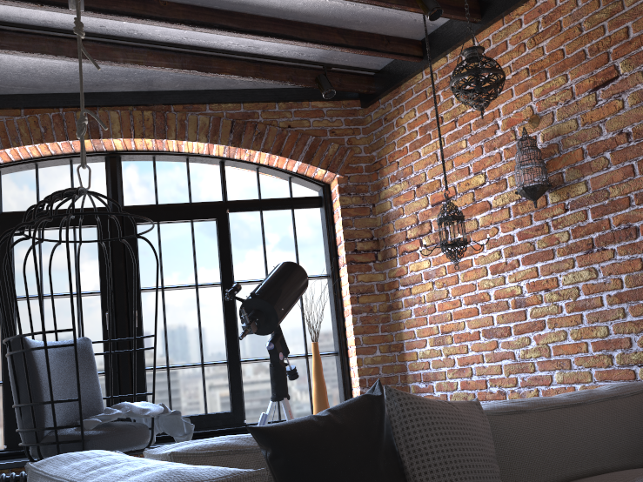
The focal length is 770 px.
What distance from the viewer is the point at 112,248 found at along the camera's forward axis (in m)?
4.97

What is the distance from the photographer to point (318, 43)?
4.24m

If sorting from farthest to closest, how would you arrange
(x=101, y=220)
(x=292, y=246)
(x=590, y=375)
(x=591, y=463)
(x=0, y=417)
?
1. (x=292, y=246)
2. (x=0, y=417)
3. (x=101, y=220)
4. (x=590, y=375)
5. (x=591, y=463)

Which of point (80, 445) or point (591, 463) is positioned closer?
point (591, 463)

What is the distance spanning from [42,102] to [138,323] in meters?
1.51

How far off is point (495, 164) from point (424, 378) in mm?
1374

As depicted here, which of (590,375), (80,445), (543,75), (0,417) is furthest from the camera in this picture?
(0,417)

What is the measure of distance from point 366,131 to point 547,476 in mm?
3089

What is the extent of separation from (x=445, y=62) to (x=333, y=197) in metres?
1.21

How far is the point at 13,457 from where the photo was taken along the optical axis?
14.9 ft

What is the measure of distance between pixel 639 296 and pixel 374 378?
1.96 metres

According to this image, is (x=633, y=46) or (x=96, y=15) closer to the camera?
(x=633, y=46)

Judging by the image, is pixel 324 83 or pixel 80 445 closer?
pixel 80 445

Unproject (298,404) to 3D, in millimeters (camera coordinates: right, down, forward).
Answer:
(-1231, 8863, 41740)

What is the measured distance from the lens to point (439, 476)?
2075 millimetres

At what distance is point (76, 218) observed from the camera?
4.96 meters

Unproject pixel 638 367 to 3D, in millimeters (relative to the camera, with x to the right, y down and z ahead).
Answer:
(1365, 546, 3352)

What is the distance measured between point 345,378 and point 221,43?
2.25 m

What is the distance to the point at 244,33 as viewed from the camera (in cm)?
402

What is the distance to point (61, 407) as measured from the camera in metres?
3.19

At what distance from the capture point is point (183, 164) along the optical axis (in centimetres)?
4368

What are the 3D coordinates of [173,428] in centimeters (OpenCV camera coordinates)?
(-67, 85, 347)

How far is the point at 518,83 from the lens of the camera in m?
3.99
